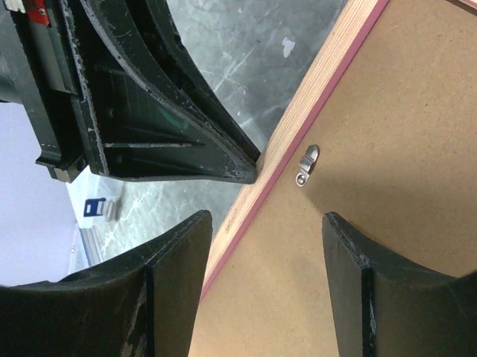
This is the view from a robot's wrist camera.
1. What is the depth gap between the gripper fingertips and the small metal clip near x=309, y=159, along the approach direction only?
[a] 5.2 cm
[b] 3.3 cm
b
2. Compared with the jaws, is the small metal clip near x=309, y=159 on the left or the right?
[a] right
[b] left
a
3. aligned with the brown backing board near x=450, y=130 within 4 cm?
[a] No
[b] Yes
a
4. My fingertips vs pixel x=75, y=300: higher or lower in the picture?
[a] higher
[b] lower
a
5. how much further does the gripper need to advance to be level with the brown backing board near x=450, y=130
0.9 cm.
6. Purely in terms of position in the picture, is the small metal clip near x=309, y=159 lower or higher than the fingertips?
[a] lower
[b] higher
b
